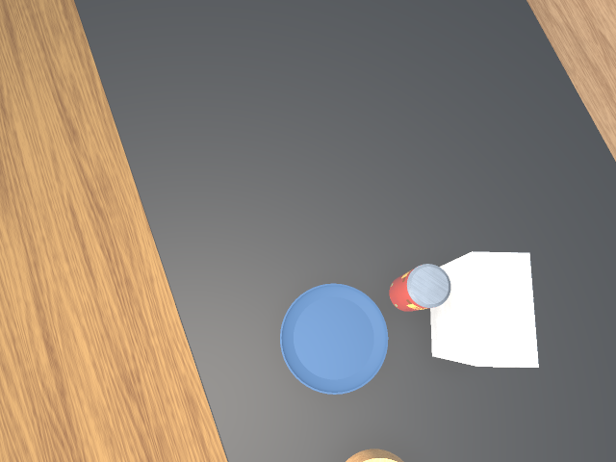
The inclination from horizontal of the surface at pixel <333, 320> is 0°.
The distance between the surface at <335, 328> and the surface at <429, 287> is 7 inches.
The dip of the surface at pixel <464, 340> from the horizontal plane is 90°.
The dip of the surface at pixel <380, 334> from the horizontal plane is 27°.
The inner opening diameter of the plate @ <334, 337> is 6 inches.
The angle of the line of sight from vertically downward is 12°.
